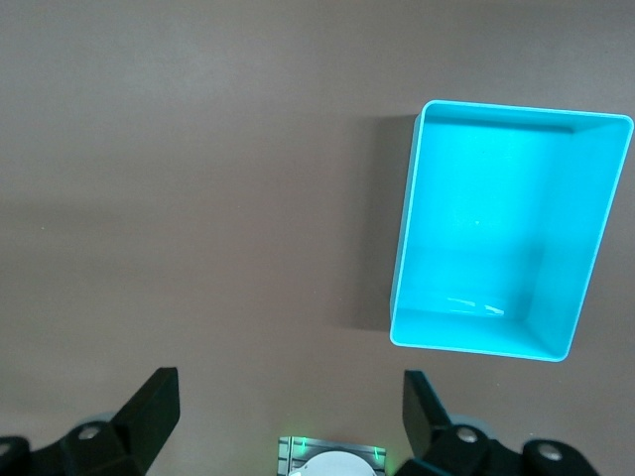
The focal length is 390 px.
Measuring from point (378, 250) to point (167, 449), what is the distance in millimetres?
562

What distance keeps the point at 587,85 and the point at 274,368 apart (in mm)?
638

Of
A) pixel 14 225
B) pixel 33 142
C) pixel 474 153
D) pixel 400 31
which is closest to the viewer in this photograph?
pixel 400 31

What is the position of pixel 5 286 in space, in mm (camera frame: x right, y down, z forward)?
(-547, 81, 662)

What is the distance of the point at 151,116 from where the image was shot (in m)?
0.569

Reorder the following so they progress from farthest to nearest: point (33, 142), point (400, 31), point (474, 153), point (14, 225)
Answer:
point (14, 225), point (33, 142), point (474, 153), point (400, 31)

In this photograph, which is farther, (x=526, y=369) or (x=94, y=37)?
(x=526, y=369)

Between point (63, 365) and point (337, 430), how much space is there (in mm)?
517

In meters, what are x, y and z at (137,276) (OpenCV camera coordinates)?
(-0.305, 0.061, 0.639)

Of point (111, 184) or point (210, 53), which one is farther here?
point (111, 184)

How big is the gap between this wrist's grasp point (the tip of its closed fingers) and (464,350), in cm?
41.8

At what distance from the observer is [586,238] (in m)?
0.482

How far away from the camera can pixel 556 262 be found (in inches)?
21.45

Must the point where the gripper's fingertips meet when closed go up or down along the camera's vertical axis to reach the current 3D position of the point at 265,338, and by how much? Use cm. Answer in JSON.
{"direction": "down", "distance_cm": 10.9}

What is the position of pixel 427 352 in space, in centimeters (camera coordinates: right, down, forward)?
(17.9, 18.8, 63.8)

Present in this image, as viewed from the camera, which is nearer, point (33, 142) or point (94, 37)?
point (94, 37)

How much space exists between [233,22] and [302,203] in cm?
27.0

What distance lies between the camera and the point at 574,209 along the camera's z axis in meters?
0.512

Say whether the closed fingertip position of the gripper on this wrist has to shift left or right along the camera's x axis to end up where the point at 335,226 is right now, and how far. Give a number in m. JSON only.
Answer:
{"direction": "right", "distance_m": 0.035}

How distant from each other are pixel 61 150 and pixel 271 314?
0.420m

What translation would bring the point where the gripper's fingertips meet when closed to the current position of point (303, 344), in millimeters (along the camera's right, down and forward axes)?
(-18, 118, 487)

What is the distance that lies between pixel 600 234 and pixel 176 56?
23.92 inches

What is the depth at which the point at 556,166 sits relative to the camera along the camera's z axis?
54.6 centimetres

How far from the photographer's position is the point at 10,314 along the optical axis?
67.7 centimetres

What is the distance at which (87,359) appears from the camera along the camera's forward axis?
0.690m

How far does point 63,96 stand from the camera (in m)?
0.570

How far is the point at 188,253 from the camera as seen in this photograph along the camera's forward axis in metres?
0.622
